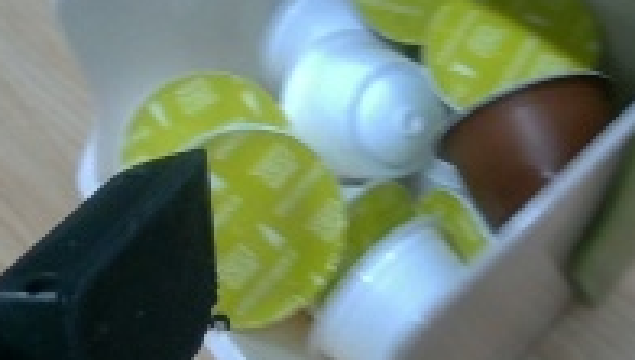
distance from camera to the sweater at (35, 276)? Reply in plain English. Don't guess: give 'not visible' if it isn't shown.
not visible

The spot at pixel (426, 69) is how far from the camera? Reply in plain English.
It's 21.7 cm away.

Is the spot at pixel (108, 205) more in the foreground than the white capsule at (364, 98)? Return a boolean. Don't guess: give 'not visible' if it isn't shown.
true

